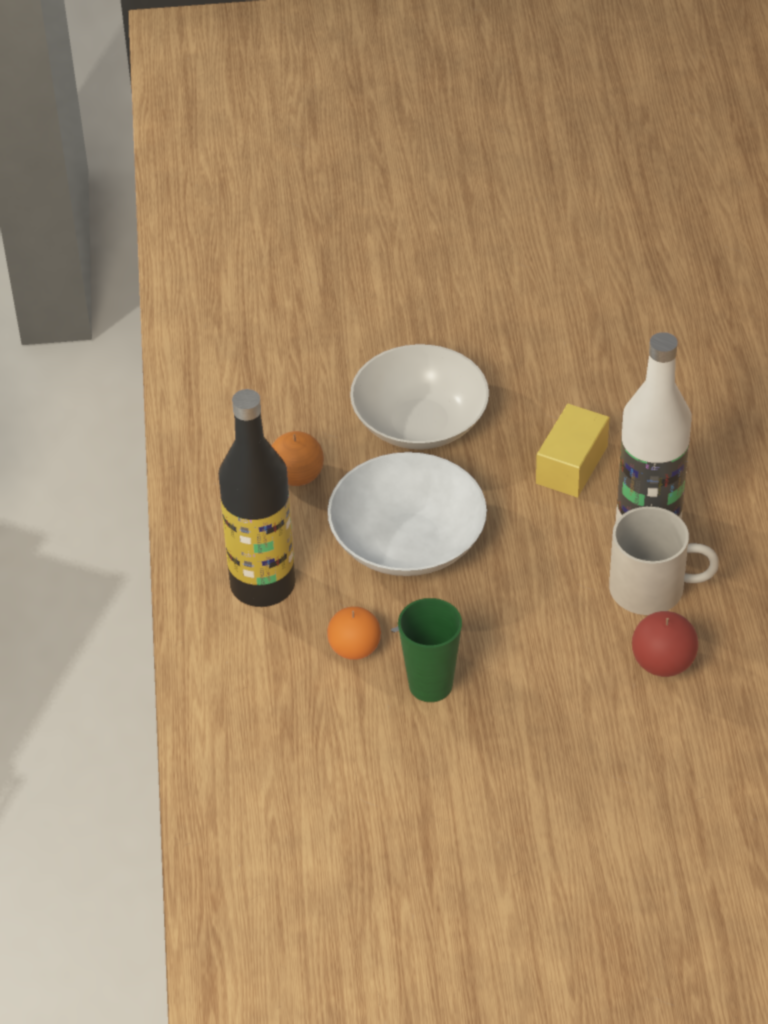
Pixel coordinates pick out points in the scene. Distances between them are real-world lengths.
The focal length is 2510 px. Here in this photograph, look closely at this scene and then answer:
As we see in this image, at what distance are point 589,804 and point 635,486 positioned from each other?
0.384 meters

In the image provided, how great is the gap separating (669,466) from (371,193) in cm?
73.4

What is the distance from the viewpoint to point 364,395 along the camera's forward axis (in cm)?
305.3

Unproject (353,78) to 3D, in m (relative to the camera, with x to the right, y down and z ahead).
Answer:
(-0.043, -0.606, 3.507)

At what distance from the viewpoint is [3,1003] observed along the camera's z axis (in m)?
3.443

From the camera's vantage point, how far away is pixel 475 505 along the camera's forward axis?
9.573ft

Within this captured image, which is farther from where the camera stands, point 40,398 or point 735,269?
point 40,398

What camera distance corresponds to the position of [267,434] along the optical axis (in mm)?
3051

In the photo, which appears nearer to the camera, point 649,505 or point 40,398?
point 649,505

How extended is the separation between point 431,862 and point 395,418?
0.645 meters

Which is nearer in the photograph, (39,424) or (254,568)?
(254,568)

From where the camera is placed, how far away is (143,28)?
3594mm

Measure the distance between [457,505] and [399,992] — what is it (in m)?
0.647

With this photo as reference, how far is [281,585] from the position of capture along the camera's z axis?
2.854 metres

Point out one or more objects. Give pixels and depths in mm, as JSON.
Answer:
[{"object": "block", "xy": [572, 450], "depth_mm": 2949}, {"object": "bowl", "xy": [407, 513], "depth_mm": 2955}]

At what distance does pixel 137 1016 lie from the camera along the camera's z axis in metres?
3.425

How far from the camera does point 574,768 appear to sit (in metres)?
2.708

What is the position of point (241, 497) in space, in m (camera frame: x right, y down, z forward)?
(-0.155, -0.016, 2.732)
